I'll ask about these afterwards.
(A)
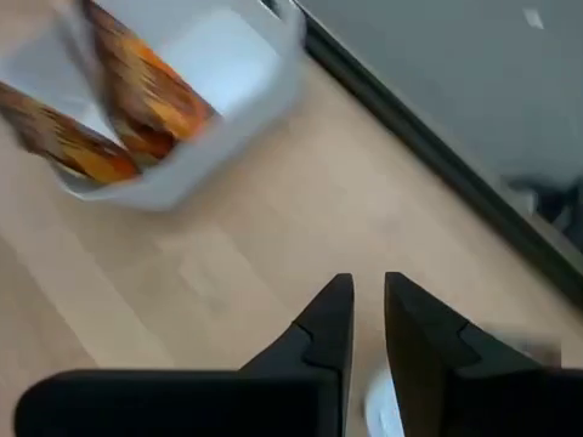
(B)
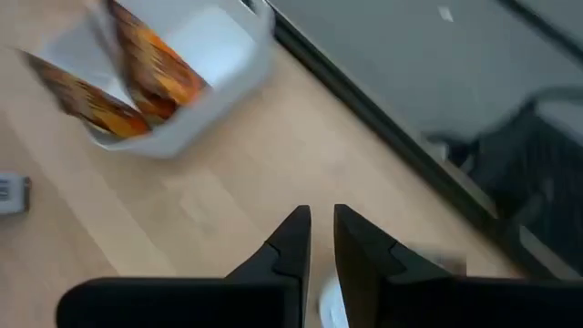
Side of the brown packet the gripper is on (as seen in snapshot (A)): right
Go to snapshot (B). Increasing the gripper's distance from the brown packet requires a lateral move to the right.
